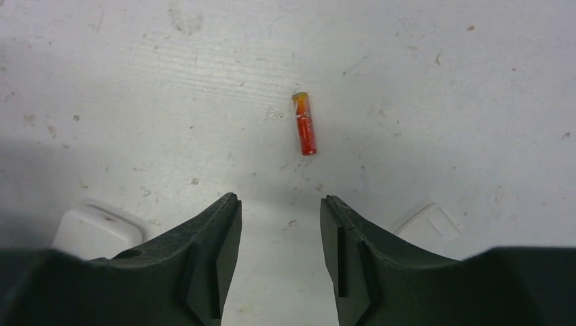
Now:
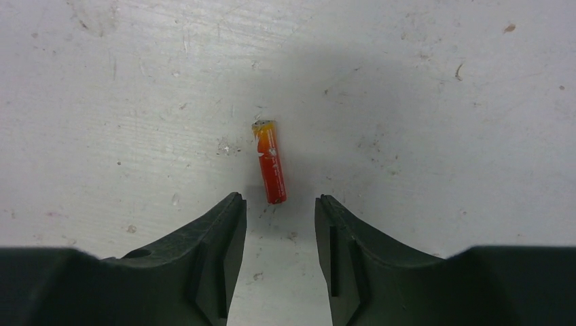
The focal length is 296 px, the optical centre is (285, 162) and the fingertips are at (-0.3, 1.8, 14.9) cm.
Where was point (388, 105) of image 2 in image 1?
[389, 83]
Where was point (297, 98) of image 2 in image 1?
[324, 77]
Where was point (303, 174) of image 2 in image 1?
[329, 134]
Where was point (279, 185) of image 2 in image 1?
[312, 140]
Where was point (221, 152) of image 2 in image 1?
[267, 118]
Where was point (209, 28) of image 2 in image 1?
[263, 30]
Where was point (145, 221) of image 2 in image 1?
[206, 174]
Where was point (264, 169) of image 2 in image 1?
[301, 127]
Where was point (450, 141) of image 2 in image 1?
[437, 109]
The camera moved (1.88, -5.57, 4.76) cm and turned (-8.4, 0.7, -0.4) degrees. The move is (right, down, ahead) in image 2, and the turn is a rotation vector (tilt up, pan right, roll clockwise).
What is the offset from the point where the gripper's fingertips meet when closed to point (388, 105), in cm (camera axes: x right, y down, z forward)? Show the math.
Match in image 1: (389, 83)
Lens distortion: small
With the camera's turn undone = (389, 83) rotated by (8.4, -0.7, 0.4) degrees = (391, 35)
Disparity in y = 35 - 105 = -70 px
Pixels from centre = 35 - 162 = -127 px
Depth = (focal length * move down - pixels from centre * move ahead) / disparity = (296 * (-5.57) - (-127) * 4.76) / (-70) = (-1648.72 - (-604.52)) / (-70) = -1044.2 / (-70) = 14.9 cm
Right of the camera = (x - centre x) * depth / focal length = (388 - 285) * 14.9 / 296 = 5.2 cm
Down from the camera = (y - centre y) * depth / focal length = (105 - 162) * 14.9 / 296 = -2.9 cm
From the fingertips = (right, down, depth) - fingertips = (5.2, -2.9, 14.9) - (-0.3, 1.8, 14.9) = (5.5, -4.7, 0.0) cm
Would closing now pinch that exact spot? no
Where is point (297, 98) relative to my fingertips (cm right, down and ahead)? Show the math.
Match in image 1: (324, 77)
Lens distortion: small
With the camera's turn undone = (324, 77) rotated by (8.4, -0.7, 0.4) degrees = (323, 28)
Disparity in y = 28 - 98 = -70 px
Pixels from centre = 28 - 162 = -134 px
Depth = (focal length * move down - pixels from centre * move ahead) / disparity = (296 * (-5.57) - (-134) * 4.76) / (-70) = (-1648.72 - (-637.84)) / (-70) = -1010.88 / (-70) = 14.4 cm
Right of the camera = (x - centre x) * depth / focal length = (297 - 285) * 14.4 / 296 = 0.6 cm
Down from the camera = (y - centre y) * depth / focal length = (98 - 162) * 14.4 / 296 = -3.1 cm
From the fingertips = (right, down, depth) - fingertips = (0.6, -3.1, 14.4) - (-0.3, 1.8, 14.9) = (0.9, -4.9, -0.5) cm
Would closing now pinch that exact spot? no
